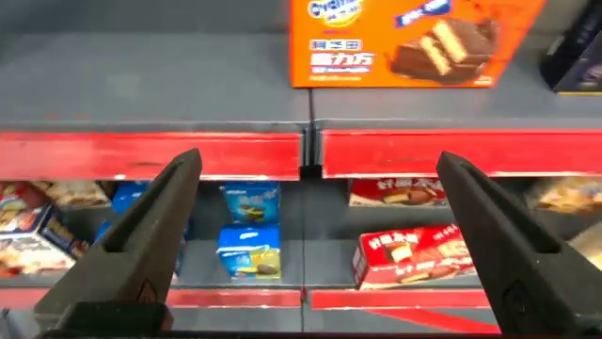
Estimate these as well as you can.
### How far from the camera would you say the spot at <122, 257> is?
Approximately 7.3 centimeters.

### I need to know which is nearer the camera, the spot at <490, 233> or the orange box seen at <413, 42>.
The spot at <490, 233> is closer.

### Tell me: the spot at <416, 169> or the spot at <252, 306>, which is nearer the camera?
The spot at <416, 169> is nearer.

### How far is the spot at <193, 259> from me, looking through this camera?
Roughly 59.0 centimeters.

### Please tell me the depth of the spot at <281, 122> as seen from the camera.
24.8 centimeters or so.

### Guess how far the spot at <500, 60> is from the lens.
About 25.0 centimeters from the camera.

